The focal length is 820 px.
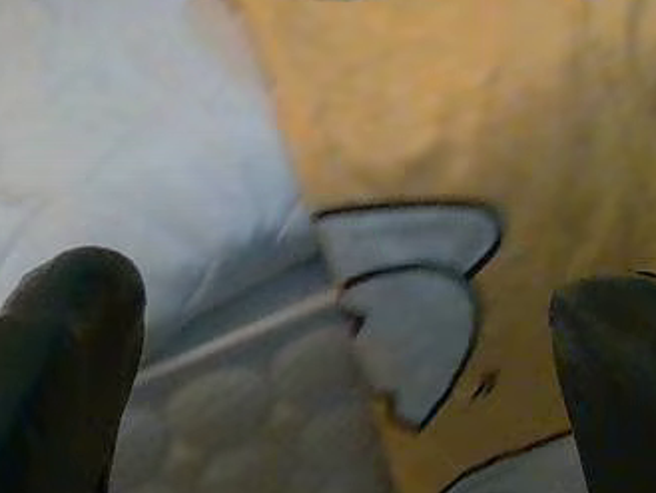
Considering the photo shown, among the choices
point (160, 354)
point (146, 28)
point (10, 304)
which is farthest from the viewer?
point (146, 28)

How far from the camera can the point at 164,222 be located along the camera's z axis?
0.47 metres

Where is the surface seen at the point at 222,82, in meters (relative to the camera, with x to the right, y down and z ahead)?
(-0.073, -0.113, 0.557)

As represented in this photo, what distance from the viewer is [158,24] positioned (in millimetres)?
655

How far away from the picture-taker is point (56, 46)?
657mm

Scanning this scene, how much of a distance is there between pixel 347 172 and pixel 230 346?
124 millimetres

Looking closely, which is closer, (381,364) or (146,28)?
(381,364)

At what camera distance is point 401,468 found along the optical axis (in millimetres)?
548

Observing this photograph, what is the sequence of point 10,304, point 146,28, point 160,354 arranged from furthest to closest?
1. point 146,28
2. point 160,354
3. point 10,304

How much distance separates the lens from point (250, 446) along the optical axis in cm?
51.3

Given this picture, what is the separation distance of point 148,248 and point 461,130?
198 millimetres

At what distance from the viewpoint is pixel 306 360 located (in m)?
0.50

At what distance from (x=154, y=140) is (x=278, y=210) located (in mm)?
99

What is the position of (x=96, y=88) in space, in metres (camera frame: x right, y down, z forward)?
(-0.168, -0.114, 0.580)

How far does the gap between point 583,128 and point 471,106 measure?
72 millimetres

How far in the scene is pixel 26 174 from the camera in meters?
0.51

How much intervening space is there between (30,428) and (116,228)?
417 mm

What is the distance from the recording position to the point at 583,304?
0.10 metres

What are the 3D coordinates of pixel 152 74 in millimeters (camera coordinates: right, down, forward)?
(-128, -124, 583)

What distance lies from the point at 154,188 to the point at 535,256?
0.781ft

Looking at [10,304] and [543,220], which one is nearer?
[10,304]

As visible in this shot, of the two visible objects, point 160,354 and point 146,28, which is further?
point 146,28

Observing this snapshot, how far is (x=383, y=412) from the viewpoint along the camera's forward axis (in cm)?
52.6
